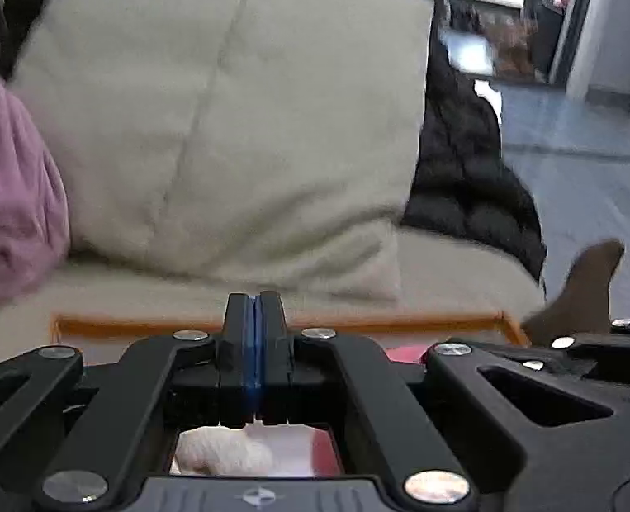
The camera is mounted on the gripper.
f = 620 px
how far between the black quilted jacket near 478,179 and the cream cushion near 222,105
In inches, please.

Approximately 13.7 inches.

Find which of the cream cushion near 222,105 and the black quilted jacket near 478,179 lies farther from the camera.

The black quilted jacket.

What distance is the spot at pixel 447,137 from the camera at, in inches?

Approximately 30.5 inches.

How far away from the viewer does the spot at pixel 561,63 sit, in inches?

Approximately 116.0 inches.

